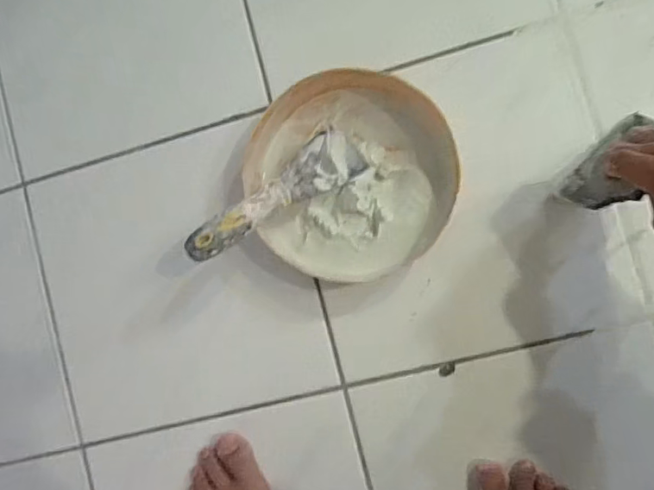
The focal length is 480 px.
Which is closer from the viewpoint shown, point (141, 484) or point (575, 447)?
point (575, 447)

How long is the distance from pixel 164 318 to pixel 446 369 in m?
0.30

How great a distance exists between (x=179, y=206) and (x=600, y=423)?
46.7cm

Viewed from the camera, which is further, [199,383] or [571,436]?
[199,383]

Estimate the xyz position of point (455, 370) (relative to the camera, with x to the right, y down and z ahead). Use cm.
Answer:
(12.8, 12.4, 47.7)

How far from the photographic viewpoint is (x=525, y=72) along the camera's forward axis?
474 mm

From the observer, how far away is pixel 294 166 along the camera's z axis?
18.58 inches

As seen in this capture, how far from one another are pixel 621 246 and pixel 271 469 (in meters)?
0.41

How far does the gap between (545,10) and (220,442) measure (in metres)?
0.54

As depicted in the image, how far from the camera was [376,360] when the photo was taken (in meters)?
0.49

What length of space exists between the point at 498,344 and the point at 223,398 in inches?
11.33

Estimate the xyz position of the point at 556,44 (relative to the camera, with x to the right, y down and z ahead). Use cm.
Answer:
(22.3, -19.5, 46.8)

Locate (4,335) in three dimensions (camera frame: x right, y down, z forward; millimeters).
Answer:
(-382, 107, 573)

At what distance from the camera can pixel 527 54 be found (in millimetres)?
475

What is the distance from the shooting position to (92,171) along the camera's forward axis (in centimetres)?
51.0

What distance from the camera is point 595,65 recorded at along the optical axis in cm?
46.5

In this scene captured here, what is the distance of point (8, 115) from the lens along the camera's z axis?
546 mm

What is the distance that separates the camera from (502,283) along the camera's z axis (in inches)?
18.48

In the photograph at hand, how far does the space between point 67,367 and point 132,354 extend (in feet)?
0.24

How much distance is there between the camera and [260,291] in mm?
509
